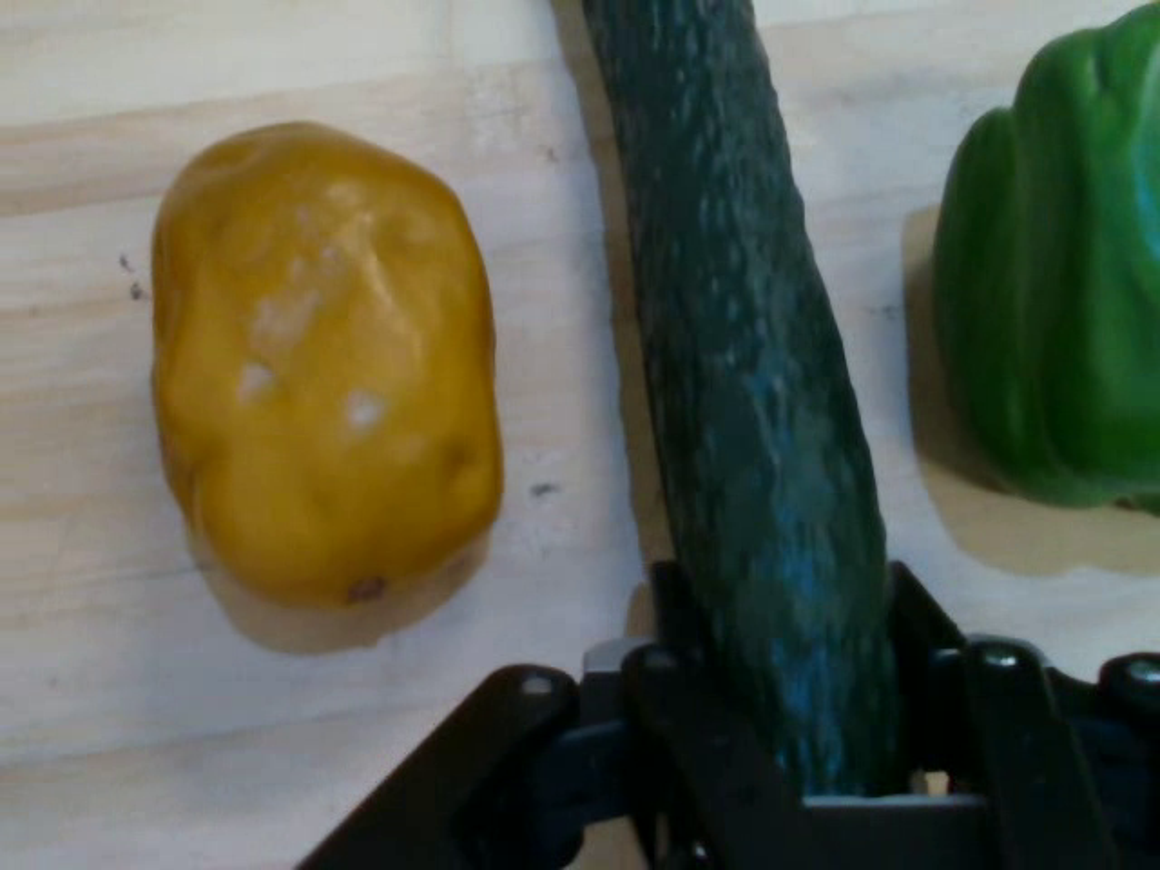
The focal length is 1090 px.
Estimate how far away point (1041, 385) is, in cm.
18.4
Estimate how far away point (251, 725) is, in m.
0.204
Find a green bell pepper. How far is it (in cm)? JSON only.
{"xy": [1061, 272], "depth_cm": 18.0}
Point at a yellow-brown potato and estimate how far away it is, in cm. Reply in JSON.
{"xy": [328, 363], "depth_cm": 17.3}
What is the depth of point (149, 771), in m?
0.201
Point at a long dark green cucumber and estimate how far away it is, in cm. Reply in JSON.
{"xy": [744, 363], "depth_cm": 17.7}
